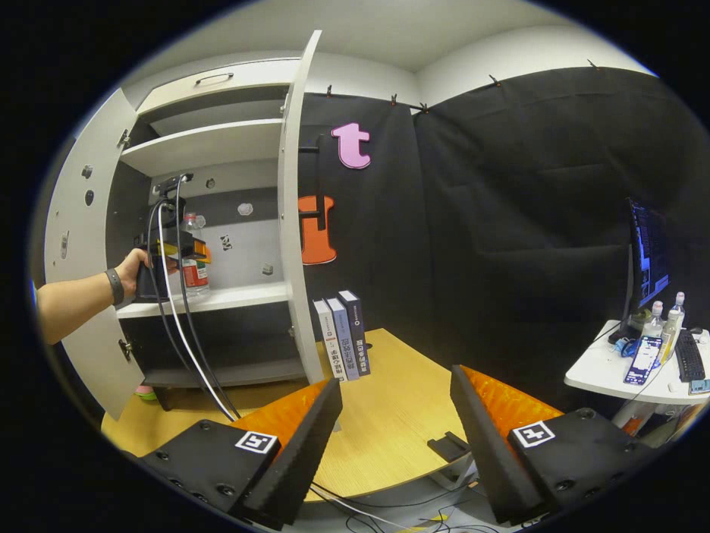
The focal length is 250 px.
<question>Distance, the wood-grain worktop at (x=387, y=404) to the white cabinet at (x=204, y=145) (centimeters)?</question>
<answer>96.0 cm</answer>
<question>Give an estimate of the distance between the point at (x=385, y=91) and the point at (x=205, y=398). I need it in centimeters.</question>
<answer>233.1 cm</answer>
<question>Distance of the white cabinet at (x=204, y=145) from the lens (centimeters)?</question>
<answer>50.7 cm</answer>
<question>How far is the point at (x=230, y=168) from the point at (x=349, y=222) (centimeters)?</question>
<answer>57.2 cm</answer>
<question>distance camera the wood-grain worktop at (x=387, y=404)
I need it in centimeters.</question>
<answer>55.5 cm</answer>
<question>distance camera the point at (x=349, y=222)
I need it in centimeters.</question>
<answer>105.8 cm</answer>
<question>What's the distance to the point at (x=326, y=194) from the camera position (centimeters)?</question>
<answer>102.2 cm</answer>
